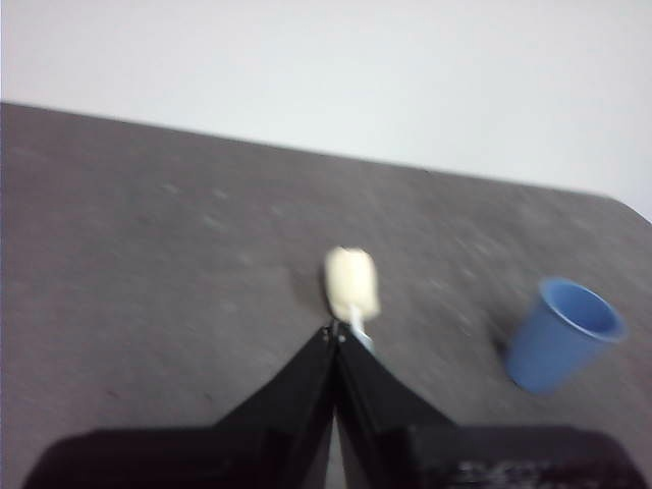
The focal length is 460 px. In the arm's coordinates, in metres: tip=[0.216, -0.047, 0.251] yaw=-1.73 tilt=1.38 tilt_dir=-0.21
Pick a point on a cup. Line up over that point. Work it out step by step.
Cup: at (562, 334)
Where the gripper would land: below the image
Offset right in the image: about 0.261 m
Offset up in the image: about 0.225 m
Image right, in the arm's axes = (cos(yaw), sin(yaw)) = (cos(-1.73), sin(-1.73)) = (-0.159, -0.987)
Image up, in the arm's axes = (-sin(yaw), cos(yaw)) = (0.987, -0.159)
Move = offset right * image right + offset up * image up = 0.261 * (-0.159, -0.987) + 0.225 * (0.987, -0.159) = (0.181, -0.293) m
Target = tip + move = (0.216, -0.047) + (0.181, -0.293) = (0.397, -0.340) m
Distance to move = sqrt(0.181^2 + (-0.293)^2) = 0.344 m
Already lined up (within 0.02 m)? 0.344 >= 0.02, so no
